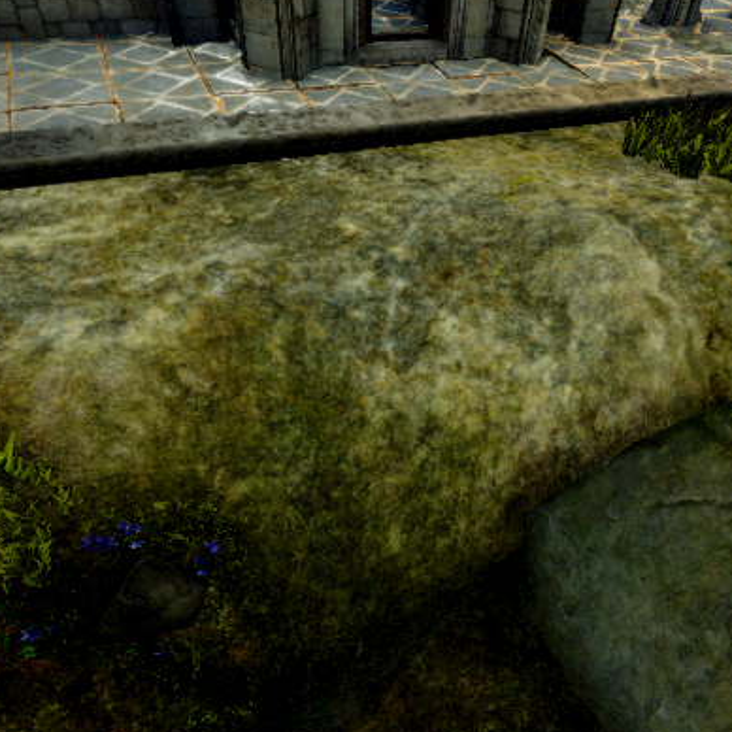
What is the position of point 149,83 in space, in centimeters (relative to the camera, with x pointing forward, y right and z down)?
(835, -264, -348)

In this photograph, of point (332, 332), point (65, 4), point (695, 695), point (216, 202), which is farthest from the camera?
point (65, 4)

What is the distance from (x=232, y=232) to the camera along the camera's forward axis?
6106 millimetres

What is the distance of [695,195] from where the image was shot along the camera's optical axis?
5.99 metres

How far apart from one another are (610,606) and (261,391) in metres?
3.12

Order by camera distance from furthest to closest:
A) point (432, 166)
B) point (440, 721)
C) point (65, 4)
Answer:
point (65, 4) > point (432, 166) > point (440, 721)

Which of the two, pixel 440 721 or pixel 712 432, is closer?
pixel 712 432

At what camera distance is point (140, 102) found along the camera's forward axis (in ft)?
25.7

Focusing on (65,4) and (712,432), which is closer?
(712,432)

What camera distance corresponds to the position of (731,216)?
578 cm

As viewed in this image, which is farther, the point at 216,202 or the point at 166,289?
the point at 216,202

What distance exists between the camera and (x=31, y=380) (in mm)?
4792

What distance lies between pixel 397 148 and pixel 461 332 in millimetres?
3390

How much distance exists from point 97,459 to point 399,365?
7.95 feet

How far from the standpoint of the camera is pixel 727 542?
3.30 meters

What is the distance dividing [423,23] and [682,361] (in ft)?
27.8

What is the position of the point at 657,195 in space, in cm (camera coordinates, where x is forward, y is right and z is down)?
(603, 298, -170)

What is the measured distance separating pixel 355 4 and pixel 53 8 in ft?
13.6

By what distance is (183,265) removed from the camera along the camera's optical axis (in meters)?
5.74

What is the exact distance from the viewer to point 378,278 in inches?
221

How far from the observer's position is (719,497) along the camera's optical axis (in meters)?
3.39

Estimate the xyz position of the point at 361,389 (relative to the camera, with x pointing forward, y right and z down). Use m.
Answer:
(5.11, -0.01, 0.22)

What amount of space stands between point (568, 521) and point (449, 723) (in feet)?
5.48
